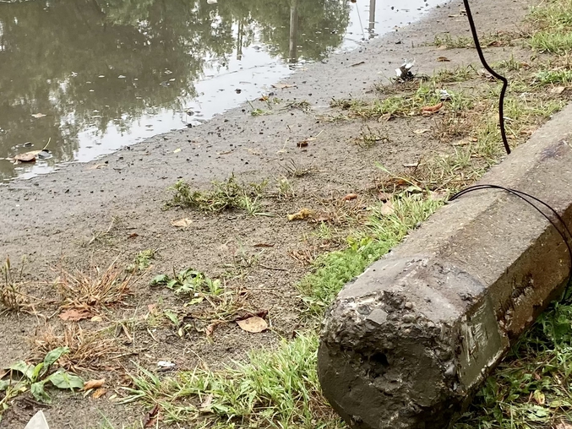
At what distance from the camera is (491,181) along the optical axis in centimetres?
309

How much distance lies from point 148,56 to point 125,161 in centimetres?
174

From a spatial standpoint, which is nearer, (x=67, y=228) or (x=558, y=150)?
(x=558, y=150)

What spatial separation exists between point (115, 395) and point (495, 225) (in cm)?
118

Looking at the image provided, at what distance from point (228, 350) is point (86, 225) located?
1219mm

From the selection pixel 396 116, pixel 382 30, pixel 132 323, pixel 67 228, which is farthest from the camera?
pixel 382 30

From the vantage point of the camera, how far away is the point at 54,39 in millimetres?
6545

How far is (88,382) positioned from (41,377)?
0.50ft

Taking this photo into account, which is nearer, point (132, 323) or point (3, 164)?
point (132, 323)

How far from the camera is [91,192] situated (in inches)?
176

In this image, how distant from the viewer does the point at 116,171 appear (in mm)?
4728

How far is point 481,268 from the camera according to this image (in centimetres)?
265

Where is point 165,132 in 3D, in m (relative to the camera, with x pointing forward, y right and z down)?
(5.26, -0.62, -0.42)

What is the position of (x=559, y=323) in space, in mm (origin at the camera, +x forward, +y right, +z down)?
(3026, 798, 319)

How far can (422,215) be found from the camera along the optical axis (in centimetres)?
381

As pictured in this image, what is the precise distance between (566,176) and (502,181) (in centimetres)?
21

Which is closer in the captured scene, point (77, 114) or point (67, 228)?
point (67, 228)

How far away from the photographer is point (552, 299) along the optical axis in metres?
3.06

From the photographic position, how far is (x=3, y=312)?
343 cm

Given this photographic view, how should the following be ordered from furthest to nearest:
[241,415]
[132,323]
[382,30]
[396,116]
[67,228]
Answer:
[382,30] → [396,116] → [67,228] → [132,323] → [241,415]

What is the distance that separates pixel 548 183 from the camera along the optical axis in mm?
3076

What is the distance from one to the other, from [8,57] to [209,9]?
1.82m

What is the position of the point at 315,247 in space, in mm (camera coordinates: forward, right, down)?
(3779, 107, 122)
